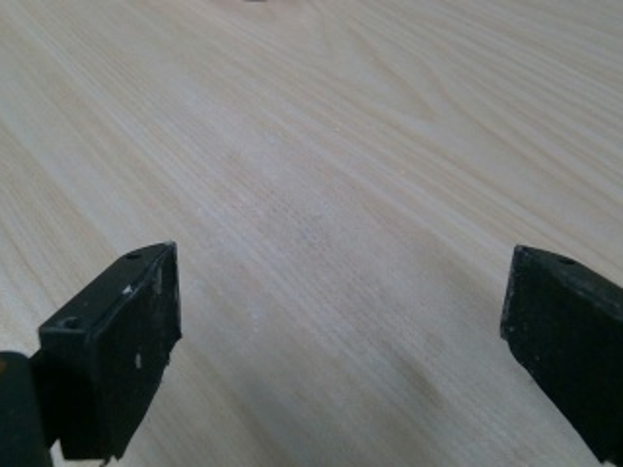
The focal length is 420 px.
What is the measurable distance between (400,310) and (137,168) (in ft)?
0.35

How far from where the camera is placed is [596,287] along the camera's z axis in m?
0.08

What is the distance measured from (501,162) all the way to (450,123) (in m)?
0.03

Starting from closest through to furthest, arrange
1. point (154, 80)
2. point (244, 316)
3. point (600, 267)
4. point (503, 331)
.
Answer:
1. point (503, 331)
2. point (244, 316)
3. point (600, 267)
4. point (154, 80)

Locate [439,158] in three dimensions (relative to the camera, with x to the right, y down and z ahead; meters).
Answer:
(0.051, -0.030, 0.172)

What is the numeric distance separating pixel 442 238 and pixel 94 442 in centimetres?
12.5

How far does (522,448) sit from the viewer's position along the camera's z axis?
0.12 m

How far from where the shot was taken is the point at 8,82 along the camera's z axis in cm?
17.2

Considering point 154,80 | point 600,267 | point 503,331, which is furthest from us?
point 154,80

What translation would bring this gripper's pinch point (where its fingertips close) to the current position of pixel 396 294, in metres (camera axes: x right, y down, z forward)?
(0.023, 0.014, 0.030)

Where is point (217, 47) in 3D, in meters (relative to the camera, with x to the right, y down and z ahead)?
(-0.044, -0.086, 0.193)

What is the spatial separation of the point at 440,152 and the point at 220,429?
130 mm

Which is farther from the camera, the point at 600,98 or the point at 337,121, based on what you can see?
the point at 600,98

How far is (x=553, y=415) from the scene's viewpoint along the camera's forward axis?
128 millimetres

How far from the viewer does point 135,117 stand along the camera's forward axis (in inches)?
6.64

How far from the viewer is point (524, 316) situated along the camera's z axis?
94mm

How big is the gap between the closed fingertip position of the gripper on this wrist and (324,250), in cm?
3.5

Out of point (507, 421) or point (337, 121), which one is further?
point (337, 121)

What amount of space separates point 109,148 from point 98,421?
124 millimetres

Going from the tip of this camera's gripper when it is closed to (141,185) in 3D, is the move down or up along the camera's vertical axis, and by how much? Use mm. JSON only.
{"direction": "up", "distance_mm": 24}

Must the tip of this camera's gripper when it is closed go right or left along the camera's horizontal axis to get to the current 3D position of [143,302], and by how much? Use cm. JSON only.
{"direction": "left", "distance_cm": 3.5}

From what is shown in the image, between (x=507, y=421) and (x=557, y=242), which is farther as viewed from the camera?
(x=557, y=242)

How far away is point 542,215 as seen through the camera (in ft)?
0.54

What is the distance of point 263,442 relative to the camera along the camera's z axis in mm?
117

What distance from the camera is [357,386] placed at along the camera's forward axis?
127 mm

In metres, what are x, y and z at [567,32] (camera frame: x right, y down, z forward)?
(0.132, -0.104, 0.221)
